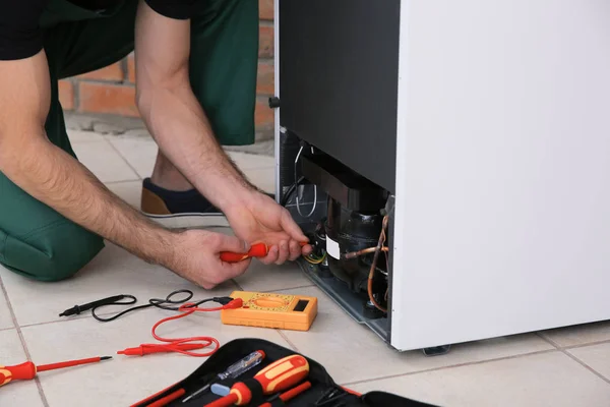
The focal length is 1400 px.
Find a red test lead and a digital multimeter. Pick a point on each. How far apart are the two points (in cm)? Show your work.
Red test lead: at (159, 349), depth ≈ 174.1 cm
Digital multimeter: at (271, 310), depth ≈ 181.6 cm
Gap in the image plane ≈ 14.5 cm
Depth gap = 181.6 − 174.1 = 7.5 cm
Straight-line distance = √(gap in the image plane² + depth gap²) = √(14.5² + 7.5²) = 16.3 cm
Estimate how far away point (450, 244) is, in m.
1.686
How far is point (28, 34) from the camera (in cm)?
178.7
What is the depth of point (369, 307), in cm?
180.5
